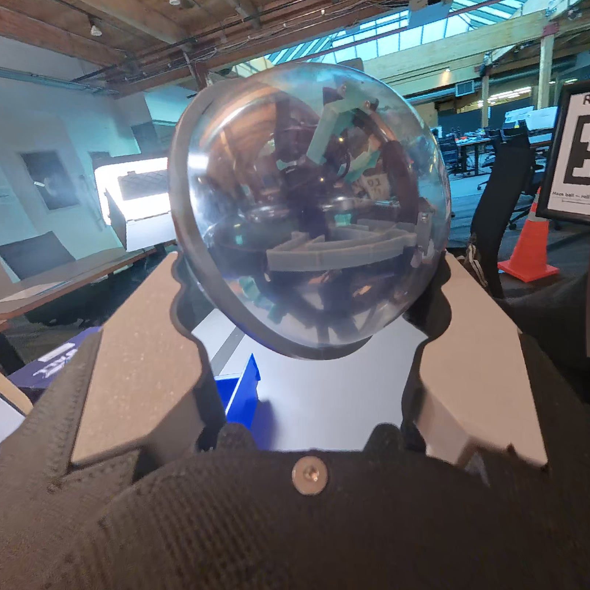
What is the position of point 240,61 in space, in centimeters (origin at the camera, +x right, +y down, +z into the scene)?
(-90.2, -391.3, 469.3)

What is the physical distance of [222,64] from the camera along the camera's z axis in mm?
4729

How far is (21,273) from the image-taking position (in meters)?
2.228

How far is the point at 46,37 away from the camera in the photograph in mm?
3901

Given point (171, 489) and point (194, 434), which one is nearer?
point (171, 489)

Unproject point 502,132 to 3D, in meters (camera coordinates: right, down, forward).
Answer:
(2.699, -2.131, 3.521)

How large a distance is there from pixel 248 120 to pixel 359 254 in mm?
66

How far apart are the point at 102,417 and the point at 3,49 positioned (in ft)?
20.688

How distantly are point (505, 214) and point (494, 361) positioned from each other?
4.000ft

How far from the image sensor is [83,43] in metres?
4.354

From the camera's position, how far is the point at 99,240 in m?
4.997

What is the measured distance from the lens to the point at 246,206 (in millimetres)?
107

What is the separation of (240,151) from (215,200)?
0.021 meters

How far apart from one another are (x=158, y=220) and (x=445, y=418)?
881mm

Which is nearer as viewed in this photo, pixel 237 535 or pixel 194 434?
pixel 237 535

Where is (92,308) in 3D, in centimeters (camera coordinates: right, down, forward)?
(-131.7, 7.5, 203.0)

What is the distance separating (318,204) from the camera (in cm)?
10.8

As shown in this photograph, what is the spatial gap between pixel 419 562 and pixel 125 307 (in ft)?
0.309

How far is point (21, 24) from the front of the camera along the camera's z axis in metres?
3.629

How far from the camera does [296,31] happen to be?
433.9cm
